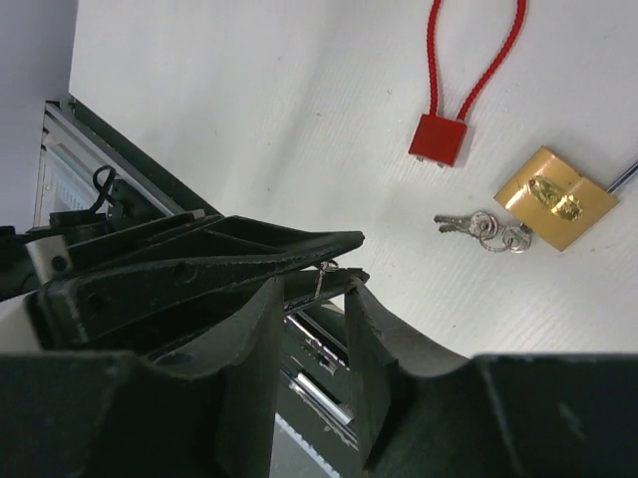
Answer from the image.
- Point (573, 313) vs point (228, 427): how much deeper into the scene is the first? No need to be exact.
- approximately 209 millimetres
- Point (34, 220) vs point (381, 401): how much deeper into the scene is the first? No need to be exact.
- approximately 619 millimetres
- Point (347, 147) vs point (550, 304): how much deeper into the scene is the first? No need to be exact.
- approximately 64 millimetres
- Along the viewing direction, how far away is point (432, 324)? No need to be exact.
- approximately 325 millimetres
- Could you work out the distance between point (228, 427) and point (381, 401)? No need to be exact.
- approximately 26 millimetres
- Give an estimate of the distance between point (573, 313) and point (550, 304). No need to be exact.
- approximately 15 millimetres
